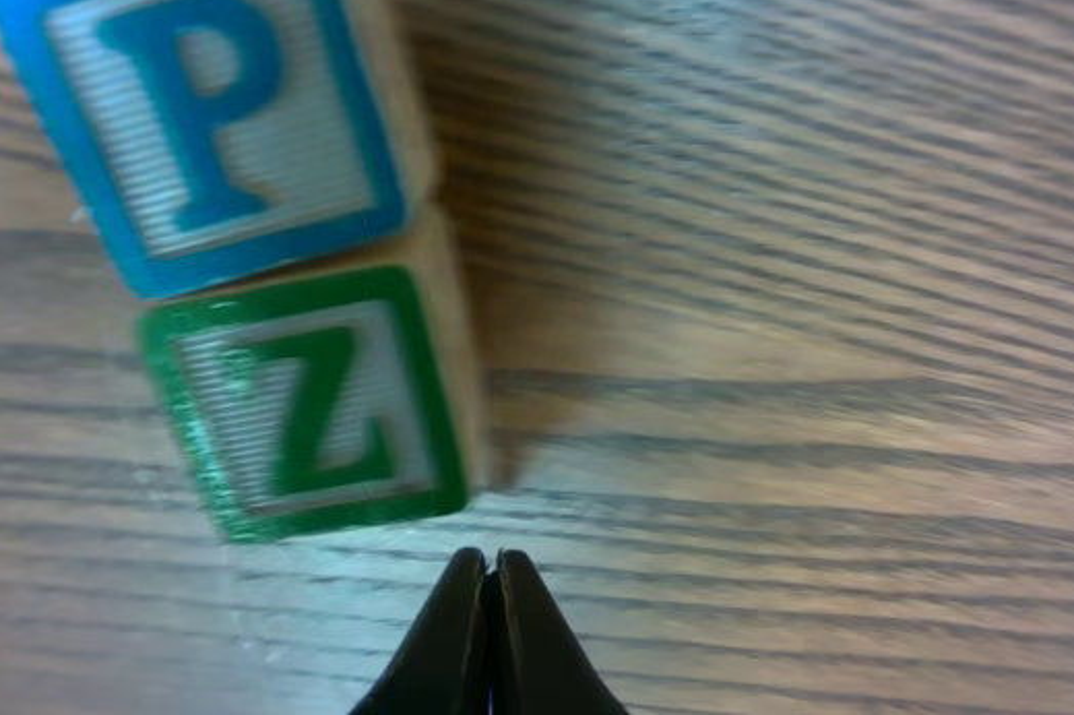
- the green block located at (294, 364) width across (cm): 3.0
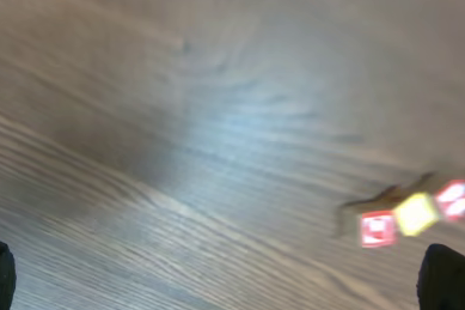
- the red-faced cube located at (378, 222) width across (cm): 3.0
